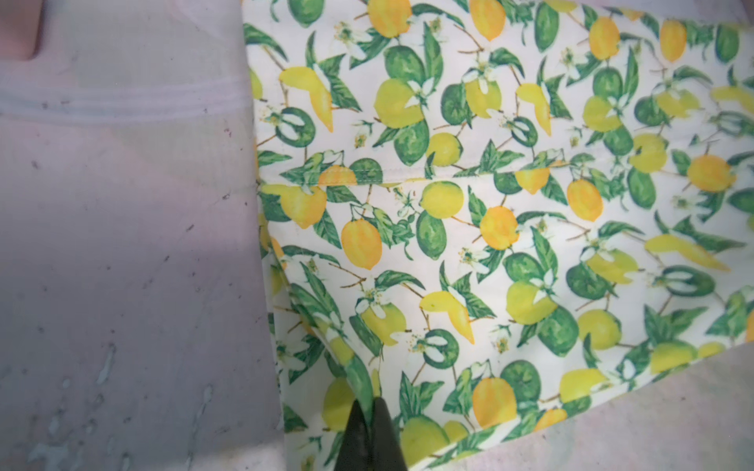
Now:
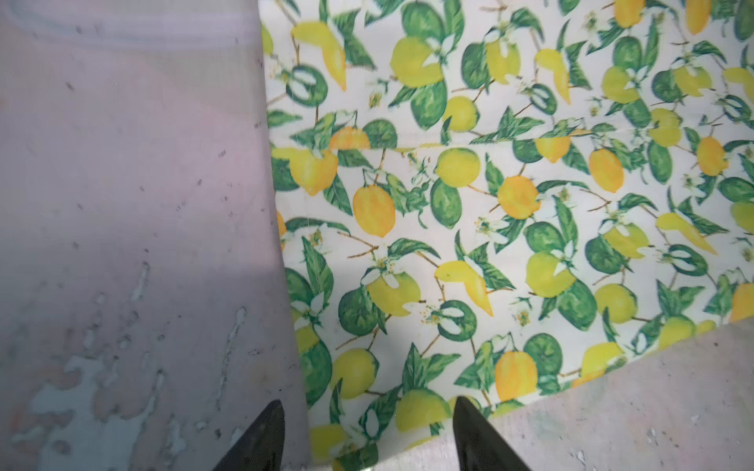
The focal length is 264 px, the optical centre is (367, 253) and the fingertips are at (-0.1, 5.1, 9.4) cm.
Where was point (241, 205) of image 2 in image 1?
[208, 280]
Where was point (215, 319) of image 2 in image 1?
[182, 398]
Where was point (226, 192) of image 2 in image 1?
[193, 267]
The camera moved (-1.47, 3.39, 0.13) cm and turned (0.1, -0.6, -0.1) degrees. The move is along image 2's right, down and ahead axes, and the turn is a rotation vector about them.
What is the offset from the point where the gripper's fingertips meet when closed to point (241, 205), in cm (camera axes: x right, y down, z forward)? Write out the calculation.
Match in image 1: (208, 280)
Lens distortion: small
Without the rotation = (208, 280) rotated by (-0.1, 0.6, 0.1) degrees = (212, 280)
Parallax in y = 280 - 205 = 75 px
Pixels from centre = 280 - 253 = 27 px
Depth = (focal length × move down - pixels from centre × move ahead) / parallax = (264 × 3.39 - 27 × 0.13) / 75 = (894.96 - 3.51) / 75 = 891.45 / 75 = 11.9 cm
Right of the camera ≈ -5.7 cm
Down from the camera ≈ -2.0 cm
Offset = (right, down, depth) - fingertips = (-5.7, -2.0, 11.9) - (-0.1, 5.1, 9.4) = (-5.6, -7.1, 2.5) cm
Is that point where the fingertips would close? no
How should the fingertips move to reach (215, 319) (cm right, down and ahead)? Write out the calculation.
Match in image 1: (182, 398)
Lens distortion: small
Without the rotation = (182, 398) rotated by (-0.1, 0.6, 0.1) degrees = (186, 397)
Parallax in y = 397 - 319 = 78 px
Pixels from centre = 397 - 253 = 144 px
Depth = (focal length × move down - pixels from centre × move ahead) / parallax = (264 × 3.39 - 144 × 0.13) / 78 = (894.96 - 18.72) / 78 = 876.24 / 78 = 11.2 cm
Right of the camera ≈ -6.4 cm
Down from the camera ≈ 2.6 cm
Offset = (right, down, depth) - fingertips = (-6.4, 2.6, 11.2) - (-0.1, 5.1, 9.4) = (-6.3, -2.5, 1.8) cm
Is that point where the fingertips would close? no
